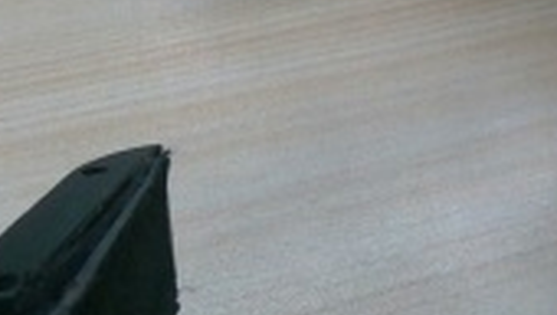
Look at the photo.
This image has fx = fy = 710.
1. Assess if the spot at pixel (230, 4) is at a larger distance from the camera than the spot at pixel (502, 162).
1. No 2. Yes
2. Yes
2. Estimate how far from the lens the spot at pixel (37, 257) is.
1. 0.073m 2. 0.131m
1. 0.073m
3. How far away from the viewer does the spot at pixel (545, 267) sit?
1. 0.051m 2. 0.085m 3. 0.140m 4. 0.031m
3. 0.140m
4. Say which is nearer to the lens: the spot at pixel (76, 218) or the spot at pixel (201, 201).
1. the spot at pixel (201, 201) 2. the spot at pixel (76, 218)
2. the spot at pixel (76, 218)
5. Guess how far the spot at pixel (73, 67) is from the lens.
1. 0.591m 2. 0.175m 3. 0.095m 4. 0.321m
2. 0.175m
